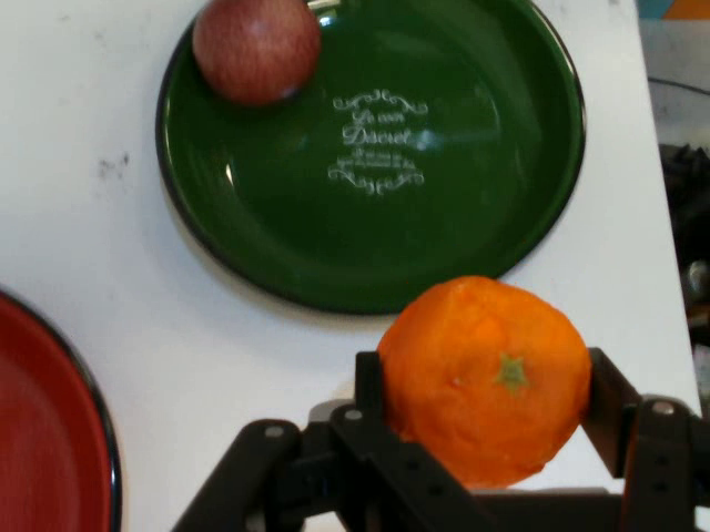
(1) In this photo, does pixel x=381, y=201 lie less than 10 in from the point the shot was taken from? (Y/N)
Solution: N
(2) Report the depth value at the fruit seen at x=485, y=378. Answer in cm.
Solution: ~15.6 cm
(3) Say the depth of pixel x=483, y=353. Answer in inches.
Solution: ~6.3 in
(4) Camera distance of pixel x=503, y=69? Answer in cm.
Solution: ~39.3 cm
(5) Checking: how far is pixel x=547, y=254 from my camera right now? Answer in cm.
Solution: ~36.5 cm
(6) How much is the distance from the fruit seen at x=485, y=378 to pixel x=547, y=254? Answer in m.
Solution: ~0.224 m
